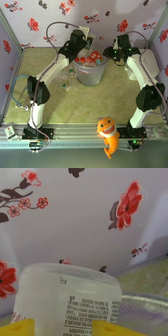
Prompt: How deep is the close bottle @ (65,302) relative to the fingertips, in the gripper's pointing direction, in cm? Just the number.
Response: 1.0

